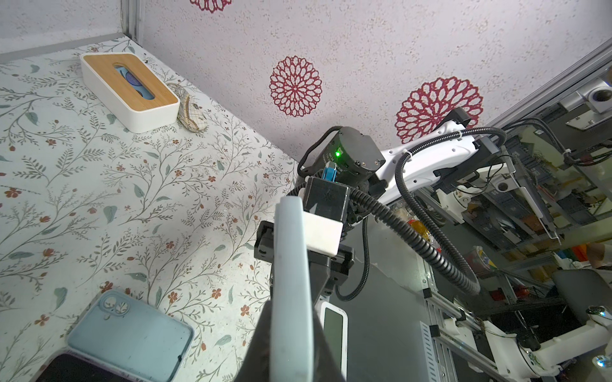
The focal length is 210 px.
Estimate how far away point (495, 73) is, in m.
0.533
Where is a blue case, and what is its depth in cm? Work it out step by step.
Position in the image: (124, 335)
Endpoints: (85, 315), (181, 361)
Span in pixels = sqrt((181 - 85)**2 + (361 - 315)**2) = 106 px
Physical span ~ 15.1 cm
Depth = focal length * physical span / span in pixels = 210 * 15.1 / 106 = 29.9 cm
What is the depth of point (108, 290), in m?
0.327
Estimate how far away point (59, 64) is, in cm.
49.2
